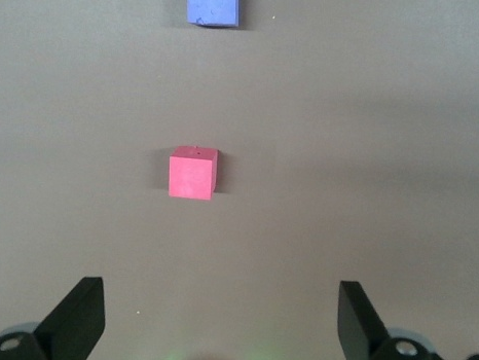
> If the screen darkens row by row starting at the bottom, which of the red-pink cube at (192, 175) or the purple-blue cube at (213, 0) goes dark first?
the red-pink cube
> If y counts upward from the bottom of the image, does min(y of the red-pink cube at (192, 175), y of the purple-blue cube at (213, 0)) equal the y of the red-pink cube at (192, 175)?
yes
